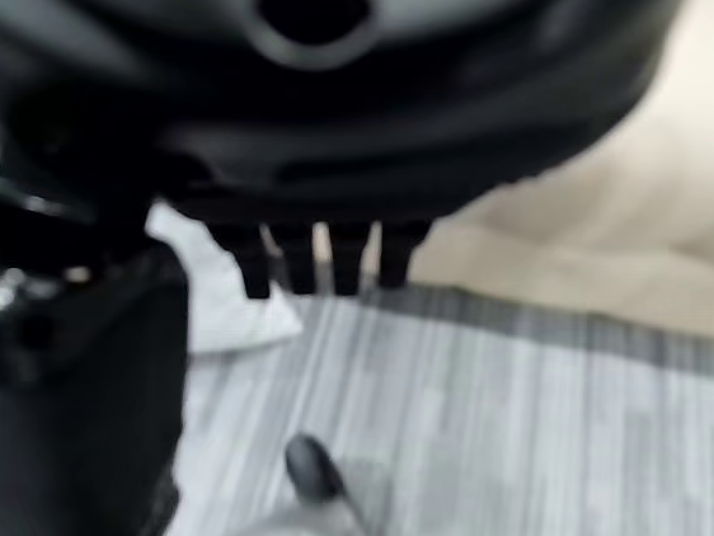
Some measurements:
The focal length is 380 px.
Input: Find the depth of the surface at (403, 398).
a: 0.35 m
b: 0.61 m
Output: b
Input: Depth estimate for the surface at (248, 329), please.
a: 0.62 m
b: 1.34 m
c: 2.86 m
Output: a
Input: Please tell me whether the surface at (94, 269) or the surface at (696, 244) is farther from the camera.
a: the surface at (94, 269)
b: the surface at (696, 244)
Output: b
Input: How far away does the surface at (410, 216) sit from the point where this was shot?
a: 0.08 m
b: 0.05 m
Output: a
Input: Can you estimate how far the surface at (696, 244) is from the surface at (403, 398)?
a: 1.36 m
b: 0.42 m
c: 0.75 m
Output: b
